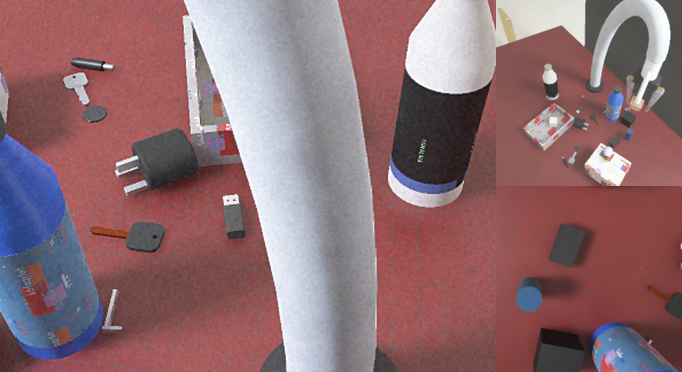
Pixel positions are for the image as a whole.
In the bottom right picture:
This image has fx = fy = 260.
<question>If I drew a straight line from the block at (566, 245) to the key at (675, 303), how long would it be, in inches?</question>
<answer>5.8 inches</answer>
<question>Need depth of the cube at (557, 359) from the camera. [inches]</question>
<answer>10.3 inches</answer>
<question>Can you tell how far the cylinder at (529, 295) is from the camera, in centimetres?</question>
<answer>23.4 centimetres</answer>
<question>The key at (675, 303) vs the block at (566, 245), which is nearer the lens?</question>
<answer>The block</answer>
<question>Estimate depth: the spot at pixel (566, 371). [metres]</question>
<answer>0.266 metres</answer>
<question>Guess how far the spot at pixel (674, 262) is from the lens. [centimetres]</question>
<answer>31.8 centimetres</answer>
